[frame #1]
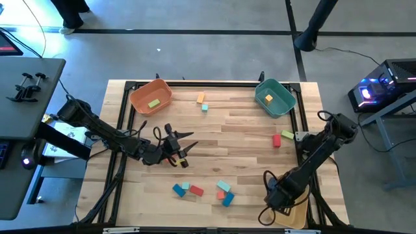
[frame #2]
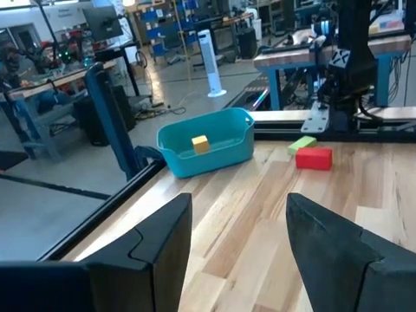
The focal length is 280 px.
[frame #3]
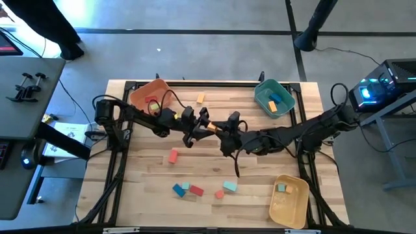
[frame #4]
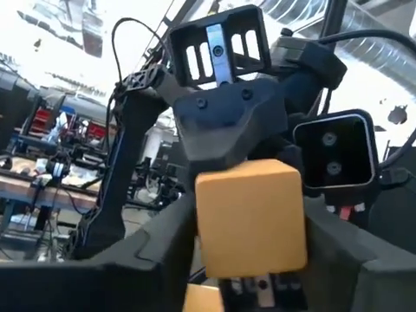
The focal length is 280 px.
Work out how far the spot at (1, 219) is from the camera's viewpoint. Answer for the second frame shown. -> 247.5 cm
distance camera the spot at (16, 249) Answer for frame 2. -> 201.7 cm
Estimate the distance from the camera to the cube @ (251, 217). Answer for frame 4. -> 8.3 cm
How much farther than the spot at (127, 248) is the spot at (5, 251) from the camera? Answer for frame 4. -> 202.0 cm
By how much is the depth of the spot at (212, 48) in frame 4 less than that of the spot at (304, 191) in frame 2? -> 31.0 cm
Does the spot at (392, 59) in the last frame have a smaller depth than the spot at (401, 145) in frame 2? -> Nope
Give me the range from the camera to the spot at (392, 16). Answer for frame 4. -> 265.6 cm
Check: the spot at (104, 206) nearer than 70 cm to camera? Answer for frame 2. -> Yep
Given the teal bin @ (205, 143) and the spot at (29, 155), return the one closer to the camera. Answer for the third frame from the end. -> The teal bin @ (205, 143)
